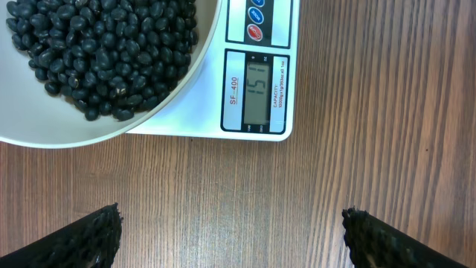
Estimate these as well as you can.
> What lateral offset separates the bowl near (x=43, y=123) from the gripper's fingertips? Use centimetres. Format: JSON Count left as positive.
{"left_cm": 11.8}
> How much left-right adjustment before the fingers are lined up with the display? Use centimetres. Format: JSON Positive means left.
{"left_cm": -1.6}
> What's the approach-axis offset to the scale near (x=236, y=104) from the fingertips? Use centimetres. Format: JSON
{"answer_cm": 11.9}
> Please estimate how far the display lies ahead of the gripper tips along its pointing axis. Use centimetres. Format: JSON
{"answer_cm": 12.8}
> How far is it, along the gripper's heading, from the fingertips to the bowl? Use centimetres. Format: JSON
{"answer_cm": 6.3}
